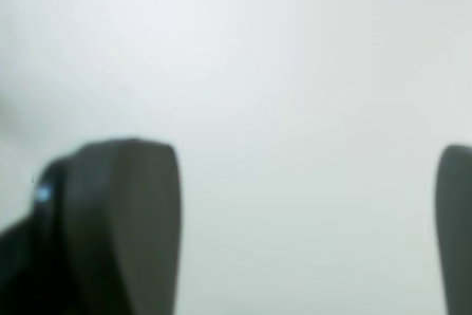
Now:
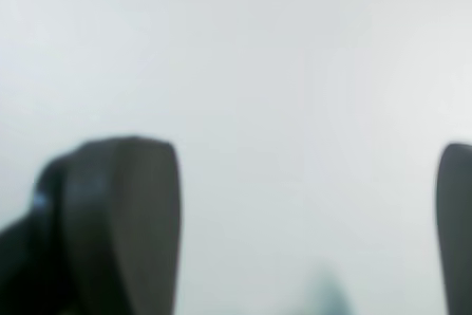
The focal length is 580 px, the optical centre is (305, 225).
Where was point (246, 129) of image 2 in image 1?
out of view
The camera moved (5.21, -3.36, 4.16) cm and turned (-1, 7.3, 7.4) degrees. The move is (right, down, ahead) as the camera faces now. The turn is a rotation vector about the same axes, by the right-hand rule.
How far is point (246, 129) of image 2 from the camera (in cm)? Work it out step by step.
Same point in image 1: out of view, so can't triangulate
Estimated depth: about 16.2 cm
